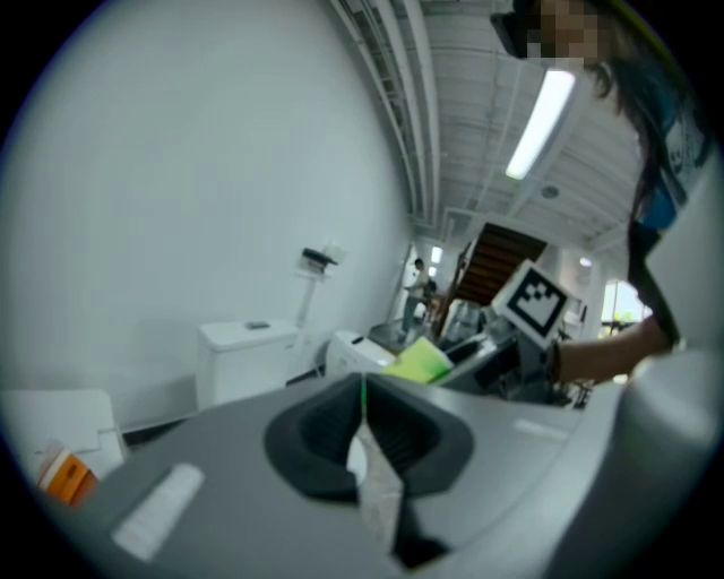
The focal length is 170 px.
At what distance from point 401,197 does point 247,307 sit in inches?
93.01

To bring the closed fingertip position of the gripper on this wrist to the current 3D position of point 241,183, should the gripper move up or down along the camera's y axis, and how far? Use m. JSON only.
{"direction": "up", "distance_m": 0.483}

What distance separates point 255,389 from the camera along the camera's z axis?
499 millimetres

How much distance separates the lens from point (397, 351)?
98.65 inches

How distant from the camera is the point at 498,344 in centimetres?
14.2

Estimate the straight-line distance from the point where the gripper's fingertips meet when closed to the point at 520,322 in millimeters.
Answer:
139

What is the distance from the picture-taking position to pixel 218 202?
0.49m

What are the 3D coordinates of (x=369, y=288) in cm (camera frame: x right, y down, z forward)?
(6.6, -0.9, 221.2)

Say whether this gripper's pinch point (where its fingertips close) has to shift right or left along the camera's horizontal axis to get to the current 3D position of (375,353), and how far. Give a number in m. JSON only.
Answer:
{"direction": "right", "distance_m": 0.083}

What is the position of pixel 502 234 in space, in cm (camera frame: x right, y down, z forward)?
(248.0, -98.7, 248.6)

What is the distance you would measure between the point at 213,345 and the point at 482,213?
10.486ft

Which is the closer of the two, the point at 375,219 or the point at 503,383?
the point at 503,383

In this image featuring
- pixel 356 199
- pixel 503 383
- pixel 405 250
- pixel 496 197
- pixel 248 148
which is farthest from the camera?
pixel 405 250

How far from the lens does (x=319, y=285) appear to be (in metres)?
1.22

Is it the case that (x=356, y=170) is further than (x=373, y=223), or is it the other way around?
(x=373, y=223)

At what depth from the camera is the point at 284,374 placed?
64.6 centimetres

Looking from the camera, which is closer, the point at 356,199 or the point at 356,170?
the point at 356,170

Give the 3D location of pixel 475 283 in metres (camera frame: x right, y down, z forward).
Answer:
(2.470, -0.141, 3.394)

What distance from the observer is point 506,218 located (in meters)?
2.04

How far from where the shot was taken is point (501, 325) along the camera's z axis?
0.15 meters

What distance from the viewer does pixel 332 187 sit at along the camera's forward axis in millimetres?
1021

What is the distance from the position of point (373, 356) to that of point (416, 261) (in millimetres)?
2780

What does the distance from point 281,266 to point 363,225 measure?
0.96 m

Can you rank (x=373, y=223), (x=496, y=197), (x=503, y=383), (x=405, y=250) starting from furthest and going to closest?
(x=405, y=250)
(x=496, y=197)
(x=373, y=223)
(x=503, y=383)

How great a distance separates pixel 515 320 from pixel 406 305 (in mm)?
3483

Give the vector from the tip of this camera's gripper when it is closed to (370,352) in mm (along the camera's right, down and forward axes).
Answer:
(44, 472, 1266)

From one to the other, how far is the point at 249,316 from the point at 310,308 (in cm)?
48.7
